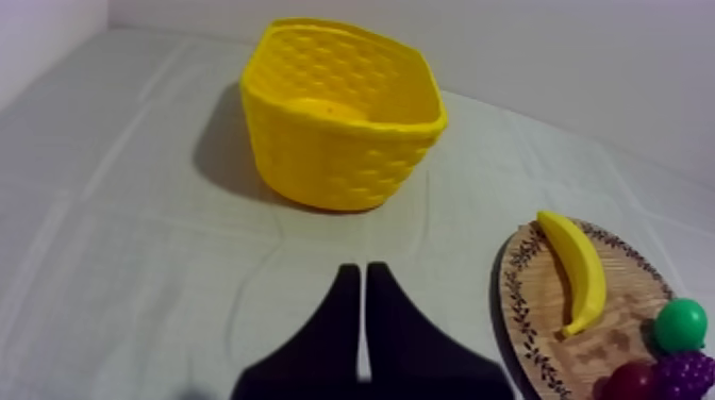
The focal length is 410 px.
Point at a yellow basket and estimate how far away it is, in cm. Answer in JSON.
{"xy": [321, 148], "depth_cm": 33.6}
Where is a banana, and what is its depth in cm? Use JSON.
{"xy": [571, 245], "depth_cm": 41.4}
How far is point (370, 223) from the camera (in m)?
0.42
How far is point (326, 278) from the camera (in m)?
0.35
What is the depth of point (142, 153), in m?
0.40
